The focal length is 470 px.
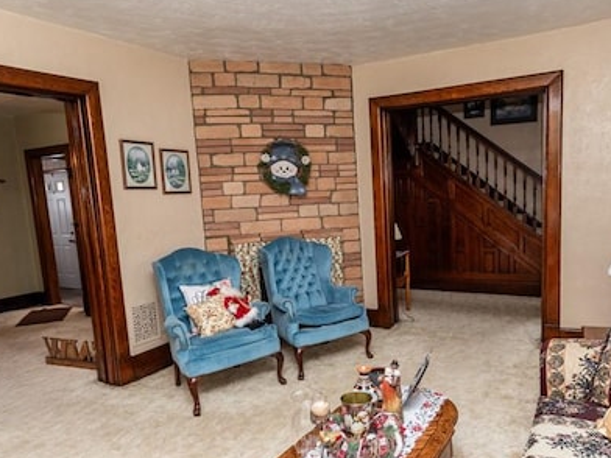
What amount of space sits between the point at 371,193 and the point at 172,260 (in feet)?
6.69

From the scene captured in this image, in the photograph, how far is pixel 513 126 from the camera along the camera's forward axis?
21.6 feet

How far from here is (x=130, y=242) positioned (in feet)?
13.0

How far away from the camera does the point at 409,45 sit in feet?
13.3

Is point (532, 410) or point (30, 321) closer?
point (532, 410)

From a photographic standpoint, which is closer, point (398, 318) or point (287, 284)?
point (287, 284)

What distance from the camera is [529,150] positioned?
6448 millimetres

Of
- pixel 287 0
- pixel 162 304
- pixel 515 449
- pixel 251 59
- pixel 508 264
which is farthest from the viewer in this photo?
pixel 508 264

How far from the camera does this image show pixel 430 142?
264 inches

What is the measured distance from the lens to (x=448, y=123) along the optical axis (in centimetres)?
664

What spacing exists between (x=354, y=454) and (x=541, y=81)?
3.41m

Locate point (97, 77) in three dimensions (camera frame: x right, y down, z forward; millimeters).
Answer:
(-1527, -1119, 3784)

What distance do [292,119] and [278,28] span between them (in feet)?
3.78

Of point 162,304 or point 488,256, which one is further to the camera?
point 488,256

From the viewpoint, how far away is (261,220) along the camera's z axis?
15.2 ft

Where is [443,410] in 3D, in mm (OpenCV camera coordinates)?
(608, 798, 1971)

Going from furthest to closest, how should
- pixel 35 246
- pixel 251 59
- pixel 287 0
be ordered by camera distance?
pixel 35 246 > pixel 251 59 > pixel 287 0

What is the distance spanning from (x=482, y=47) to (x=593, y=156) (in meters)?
1.30

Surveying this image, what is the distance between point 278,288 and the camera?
408cm

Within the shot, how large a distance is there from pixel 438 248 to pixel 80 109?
4.50m

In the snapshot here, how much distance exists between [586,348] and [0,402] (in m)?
3.90

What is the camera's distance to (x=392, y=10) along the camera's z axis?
3238mm

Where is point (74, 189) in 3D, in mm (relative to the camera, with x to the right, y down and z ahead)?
(-1951, -323, 4289)
